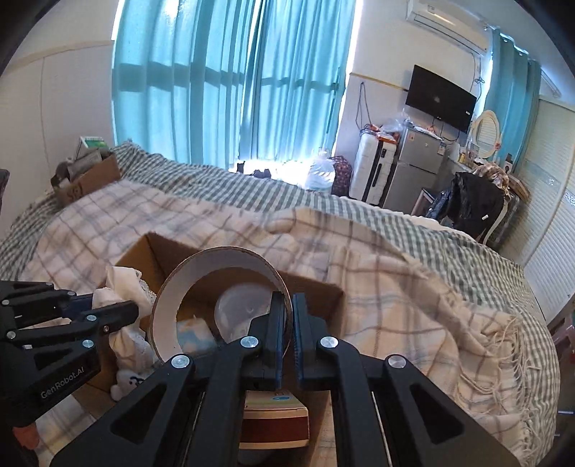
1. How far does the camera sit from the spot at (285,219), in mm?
Approximately 377 millimetres.
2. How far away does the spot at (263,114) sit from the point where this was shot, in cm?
It's 203.5 centimetres away.
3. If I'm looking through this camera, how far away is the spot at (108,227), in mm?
It's roughly 314 millimetres from the lens.
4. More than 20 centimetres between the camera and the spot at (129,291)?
Nope.
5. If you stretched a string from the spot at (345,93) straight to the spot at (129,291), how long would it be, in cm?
That's roughly 221.1 centimetres.
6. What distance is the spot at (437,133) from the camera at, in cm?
Around 160.4 centimetres.
